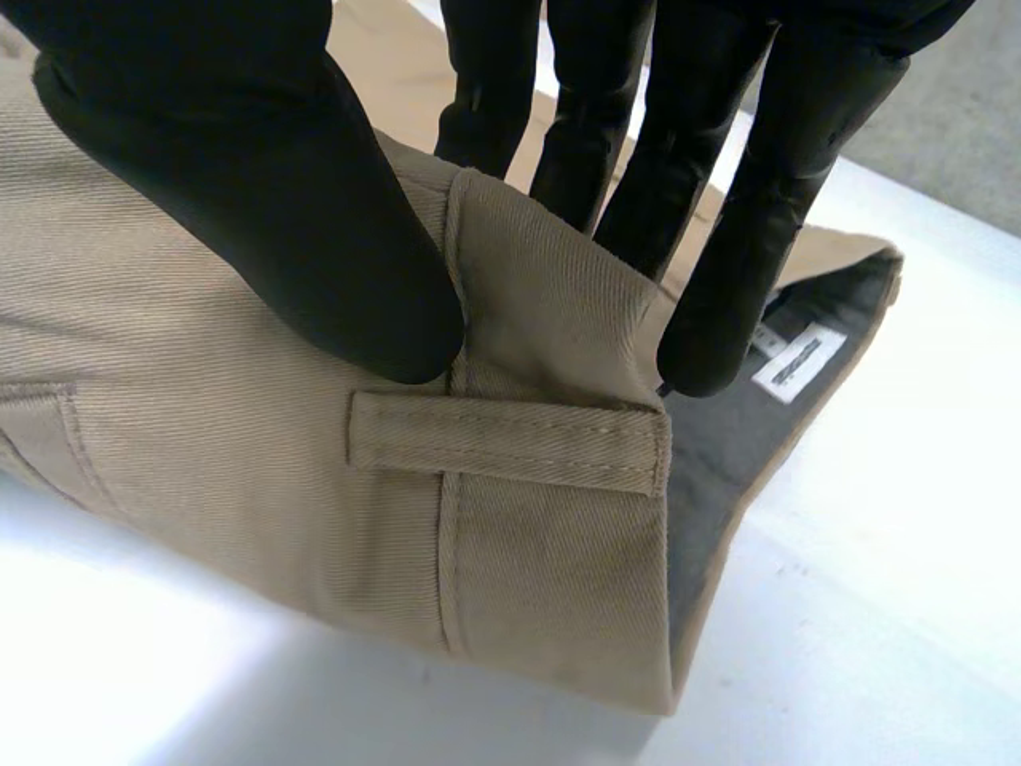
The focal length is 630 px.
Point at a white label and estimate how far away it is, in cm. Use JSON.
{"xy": [803, 359], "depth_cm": 26.3}
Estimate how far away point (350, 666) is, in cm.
13.9
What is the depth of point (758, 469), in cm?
21.4
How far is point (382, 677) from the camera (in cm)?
13.9
